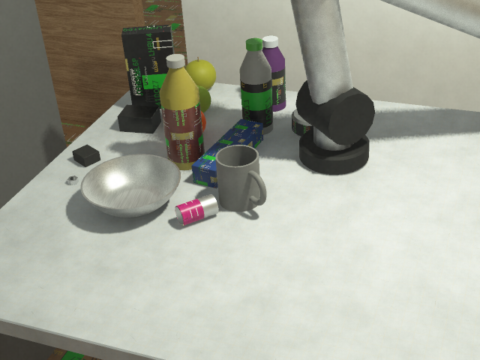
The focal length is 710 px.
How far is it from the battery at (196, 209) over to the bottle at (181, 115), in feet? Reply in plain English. About 0.6 feet.
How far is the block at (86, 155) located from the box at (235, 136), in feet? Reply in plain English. Straight line: 0.9 feet.
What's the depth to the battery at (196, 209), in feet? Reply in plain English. Close to 3.6 feet.
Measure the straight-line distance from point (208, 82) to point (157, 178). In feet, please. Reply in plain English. Around 1.1 feet, point to point.
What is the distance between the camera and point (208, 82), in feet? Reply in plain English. 4.9 feet.
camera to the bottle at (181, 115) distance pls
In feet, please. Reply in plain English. The camera is 3.9 feet from the bottle at (181, 115).
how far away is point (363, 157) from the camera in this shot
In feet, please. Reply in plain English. It's roughly 4.0 feet from the lens.
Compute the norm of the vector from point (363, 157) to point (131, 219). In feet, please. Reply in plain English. The distance is about 1.3 feet.
